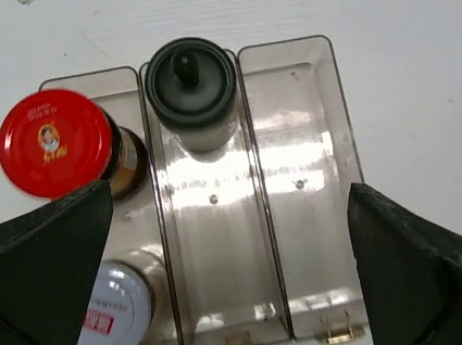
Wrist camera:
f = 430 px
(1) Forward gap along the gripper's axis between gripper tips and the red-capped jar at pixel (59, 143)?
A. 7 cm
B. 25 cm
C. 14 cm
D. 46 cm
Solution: A
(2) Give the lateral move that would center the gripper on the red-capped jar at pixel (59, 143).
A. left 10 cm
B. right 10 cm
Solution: A
